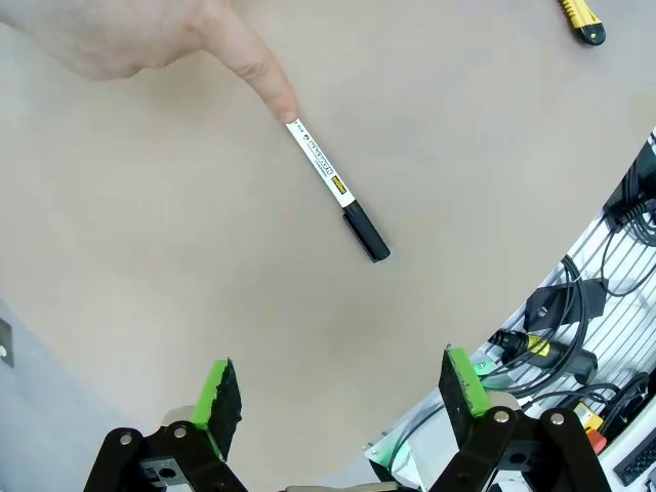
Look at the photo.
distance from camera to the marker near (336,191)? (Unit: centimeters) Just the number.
27.3
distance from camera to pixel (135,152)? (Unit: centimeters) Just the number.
26.6
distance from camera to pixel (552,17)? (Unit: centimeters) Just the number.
23.6
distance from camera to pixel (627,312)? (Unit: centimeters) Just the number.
47.1
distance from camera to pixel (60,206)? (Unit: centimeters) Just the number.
27.6
